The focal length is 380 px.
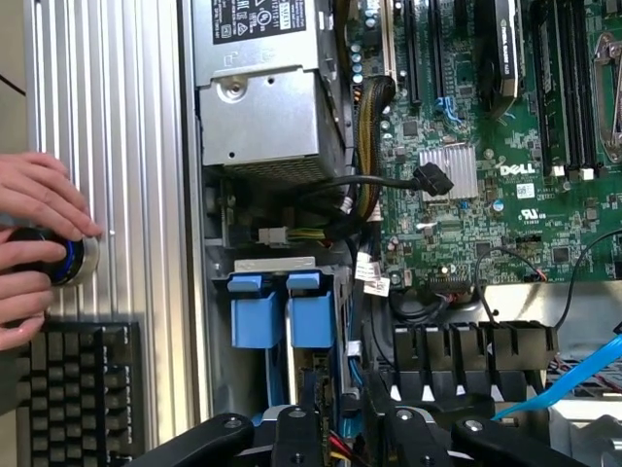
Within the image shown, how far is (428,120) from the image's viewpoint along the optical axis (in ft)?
1.070

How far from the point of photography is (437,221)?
0.322 m

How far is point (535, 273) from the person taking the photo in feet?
0.985

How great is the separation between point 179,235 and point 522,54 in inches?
12.96

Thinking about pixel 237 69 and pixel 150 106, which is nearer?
pixel 237 69

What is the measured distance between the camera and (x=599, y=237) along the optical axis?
11.29 inches

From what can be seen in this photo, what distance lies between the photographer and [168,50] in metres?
0.398

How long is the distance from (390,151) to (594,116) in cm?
16.1

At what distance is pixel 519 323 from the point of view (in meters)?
0.259

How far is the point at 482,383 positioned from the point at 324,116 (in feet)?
0.631

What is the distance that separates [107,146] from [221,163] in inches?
10.73

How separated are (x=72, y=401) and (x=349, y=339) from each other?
293mm

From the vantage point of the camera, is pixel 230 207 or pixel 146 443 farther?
pixel 146 443

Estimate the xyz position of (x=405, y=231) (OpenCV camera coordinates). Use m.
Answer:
(0.082, -0.006, 0.327)

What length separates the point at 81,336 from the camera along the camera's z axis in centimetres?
36.3

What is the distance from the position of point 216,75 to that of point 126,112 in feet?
0.837

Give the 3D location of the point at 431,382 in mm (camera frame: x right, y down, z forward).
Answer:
(79, 94, 246)

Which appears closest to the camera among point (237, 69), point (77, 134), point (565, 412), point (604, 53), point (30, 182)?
point (237, 69)

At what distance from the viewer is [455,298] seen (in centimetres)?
31.5

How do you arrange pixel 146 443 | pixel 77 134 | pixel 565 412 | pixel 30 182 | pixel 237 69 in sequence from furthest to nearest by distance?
pixel 77 134 > pixel 146 443 > pixel 30 182 > pixel 565 412 > pixel 237 69

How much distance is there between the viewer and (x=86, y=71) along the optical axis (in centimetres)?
41.4

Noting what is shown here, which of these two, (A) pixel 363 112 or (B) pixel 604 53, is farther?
(B) pixel 604 53

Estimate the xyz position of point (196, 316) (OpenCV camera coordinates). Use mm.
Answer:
(-58, 40, 196)
